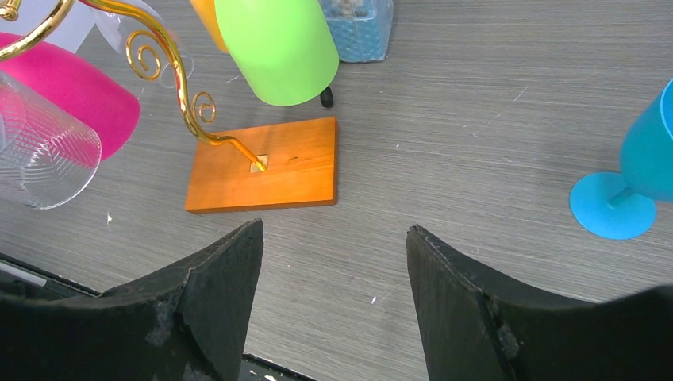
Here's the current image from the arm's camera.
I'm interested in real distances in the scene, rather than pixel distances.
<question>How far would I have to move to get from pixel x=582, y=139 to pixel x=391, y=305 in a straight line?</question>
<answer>approximately 0.288 m</answer>
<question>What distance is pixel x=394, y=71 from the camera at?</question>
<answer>approximately 0.493 m</answer>
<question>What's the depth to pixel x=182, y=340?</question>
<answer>approximately 0.075 m</answer>
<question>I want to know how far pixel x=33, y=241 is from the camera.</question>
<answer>approximately 0.546 m</answer>
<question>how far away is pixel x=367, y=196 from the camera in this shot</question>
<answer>approximately 0.430 m</answer>
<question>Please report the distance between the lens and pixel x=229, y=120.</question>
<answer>approximately 0.537 m</answer>
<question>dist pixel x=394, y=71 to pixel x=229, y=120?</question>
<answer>approximately 0.263 m</answer>
